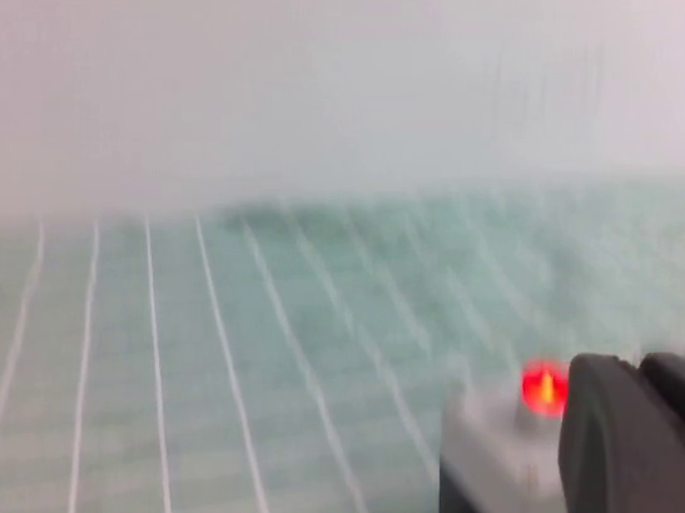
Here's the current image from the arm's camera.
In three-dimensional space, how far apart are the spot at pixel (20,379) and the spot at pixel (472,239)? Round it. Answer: 41 cm
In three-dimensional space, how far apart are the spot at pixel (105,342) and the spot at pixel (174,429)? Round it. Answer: 12 cm
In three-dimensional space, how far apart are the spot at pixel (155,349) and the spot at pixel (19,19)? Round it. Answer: 33 cm
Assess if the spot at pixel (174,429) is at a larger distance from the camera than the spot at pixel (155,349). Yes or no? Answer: no
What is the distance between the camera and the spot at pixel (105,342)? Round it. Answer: 55 cm
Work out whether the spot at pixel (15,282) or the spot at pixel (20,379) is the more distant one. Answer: the spot at pixel (15,282)
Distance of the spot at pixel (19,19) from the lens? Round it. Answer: 66 cm
